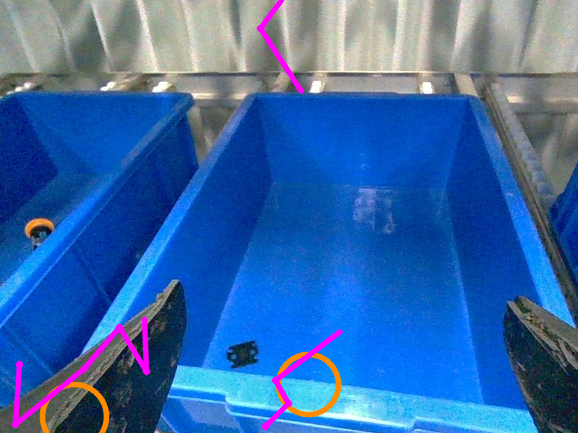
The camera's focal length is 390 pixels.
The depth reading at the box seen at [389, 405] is 24 cm.
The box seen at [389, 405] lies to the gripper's right.
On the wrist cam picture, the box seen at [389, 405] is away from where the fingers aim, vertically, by 15 cm down.
